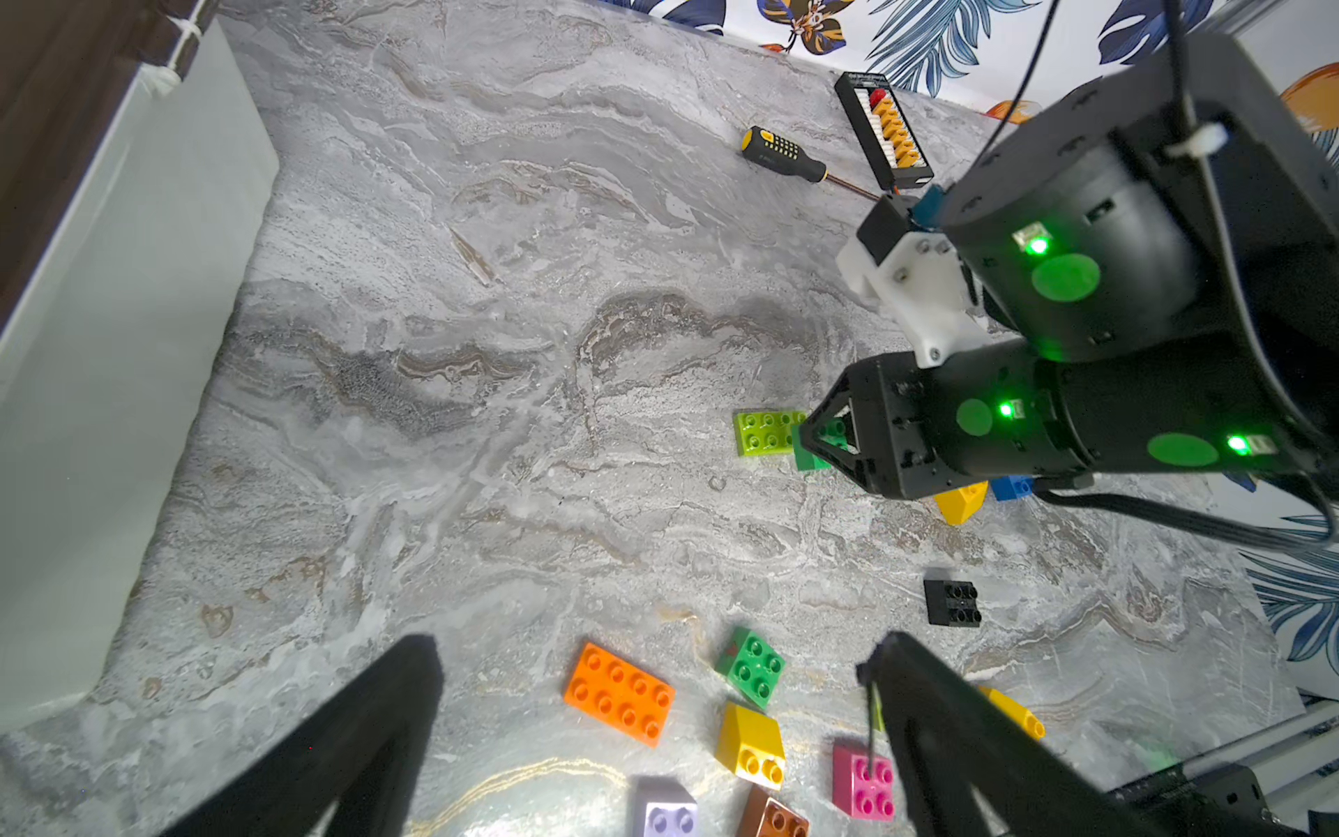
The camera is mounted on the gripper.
Q1. How far does the lego at pixel [616, 692] extend at its longest, in meters?
A1. 0.063 metres

Q2. Let me know the depth of the lego at pixel [616, 692]. (in meters)
A2. 0.283 metres

